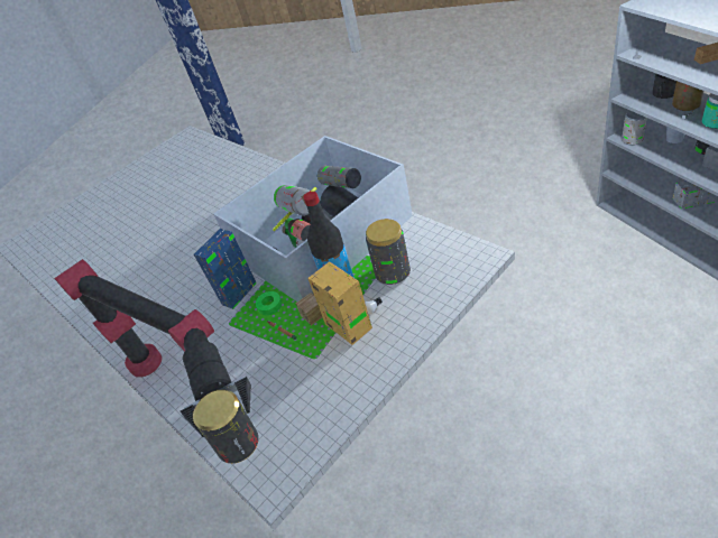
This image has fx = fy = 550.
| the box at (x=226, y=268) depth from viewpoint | 4.4 feet |
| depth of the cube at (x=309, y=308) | 4.2 feet |
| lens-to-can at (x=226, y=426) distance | 2.8 feet |
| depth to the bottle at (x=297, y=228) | 4.6 feet |
